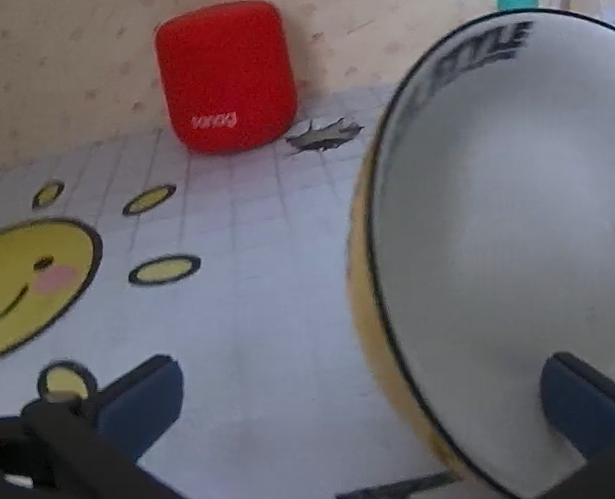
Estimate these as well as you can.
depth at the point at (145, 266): 24 cm
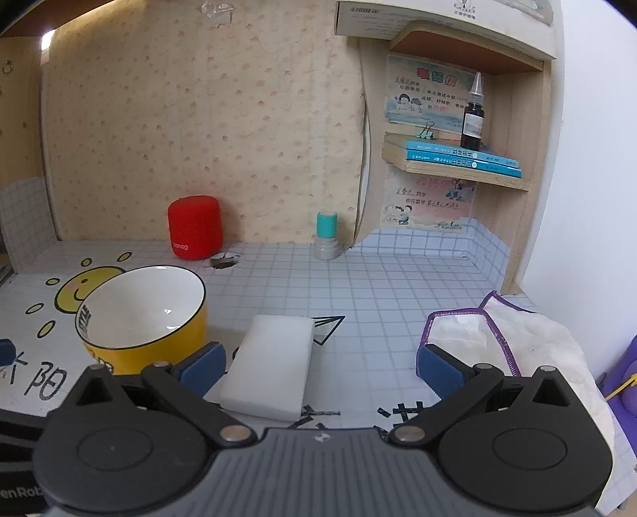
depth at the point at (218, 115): 35 cm
